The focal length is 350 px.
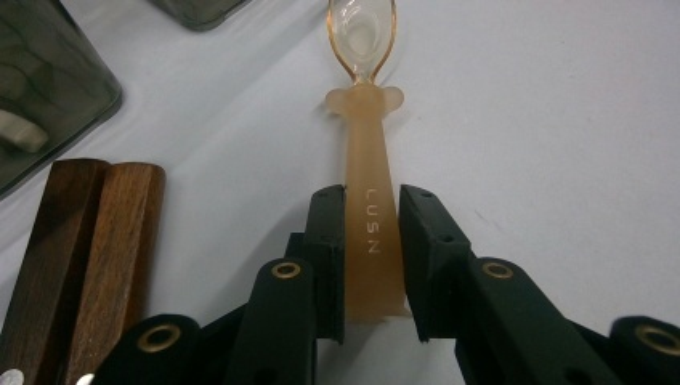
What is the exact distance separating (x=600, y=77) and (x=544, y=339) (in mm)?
143

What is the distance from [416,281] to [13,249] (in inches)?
4.69

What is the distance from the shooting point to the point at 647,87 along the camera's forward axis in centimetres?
14.5

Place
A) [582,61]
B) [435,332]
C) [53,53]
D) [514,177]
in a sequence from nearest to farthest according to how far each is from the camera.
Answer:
[435,332], [53,53], [514,177], [582,61]

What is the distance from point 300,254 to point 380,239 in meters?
0.02

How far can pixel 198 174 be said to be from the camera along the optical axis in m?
0.12

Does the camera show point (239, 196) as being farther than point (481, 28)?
No

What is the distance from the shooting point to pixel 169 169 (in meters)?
0.12

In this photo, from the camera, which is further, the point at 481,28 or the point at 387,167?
the point at 481,28

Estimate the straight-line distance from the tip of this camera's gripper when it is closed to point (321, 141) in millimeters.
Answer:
33

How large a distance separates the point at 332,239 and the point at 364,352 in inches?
1.81

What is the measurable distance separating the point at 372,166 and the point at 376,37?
66 millimetres

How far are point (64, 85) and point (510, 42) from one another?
167mm

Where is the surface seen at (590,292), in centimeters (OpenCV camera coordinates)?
(8.0, 3.2, 11.0)

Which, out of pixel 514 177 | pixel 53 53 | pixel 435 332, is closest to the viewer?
pixel 435 332

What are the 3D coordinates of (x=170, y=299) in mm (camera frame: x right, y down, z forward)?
(-50, 31, 102)

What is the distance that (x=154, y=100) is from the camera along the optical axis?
0.13 meters

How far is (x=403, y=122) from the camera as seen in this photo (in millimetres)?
131

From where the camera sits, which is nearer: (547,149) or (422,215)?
(422,215)

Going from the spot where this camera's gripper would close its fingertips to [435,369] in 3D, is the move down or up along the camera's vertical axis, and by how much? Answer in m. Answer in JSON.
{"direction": "down", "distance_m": 0.043}

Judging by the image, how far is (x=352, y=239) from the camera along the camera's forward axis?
81mm

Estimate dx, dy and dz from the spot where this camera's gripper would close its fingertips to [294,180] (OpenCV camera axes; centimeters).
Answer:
(-2.5, -1.2, 0.6)

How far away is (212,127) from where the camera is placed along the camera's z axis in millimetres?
125

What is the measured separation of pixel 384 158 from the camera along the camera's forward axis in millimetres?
93

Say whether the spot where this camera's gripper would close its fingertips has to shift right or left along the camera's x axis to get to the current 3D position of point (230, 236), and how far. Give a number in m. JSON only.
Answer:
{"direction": "left", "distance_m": 0.044}

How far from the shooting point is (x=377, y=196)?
0.09 m

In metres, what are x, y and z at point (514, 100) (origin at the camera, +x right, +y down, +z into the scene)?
(0.069, -0.037, 0.138)
